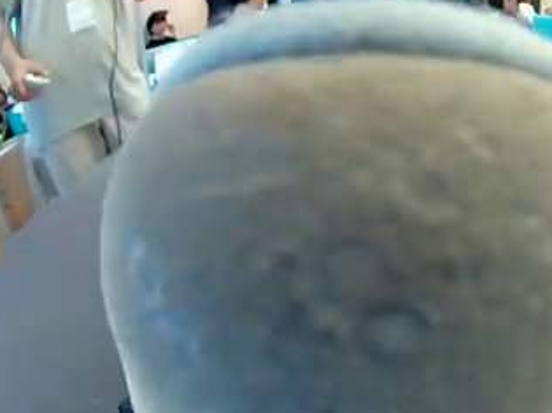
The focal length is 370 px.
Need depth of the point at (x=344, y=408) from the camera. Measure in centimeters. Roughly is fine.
4
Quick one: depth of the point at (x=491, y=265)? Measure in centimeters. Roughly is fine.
3
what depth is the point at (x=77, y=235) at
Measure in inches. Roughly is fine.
12
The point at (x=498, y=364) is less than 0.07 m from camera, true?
Yes
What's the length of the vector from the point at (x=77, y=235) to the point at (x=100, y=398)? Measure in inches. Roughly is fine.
7
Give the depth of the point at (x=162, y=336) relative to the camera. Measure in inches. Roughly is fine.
2
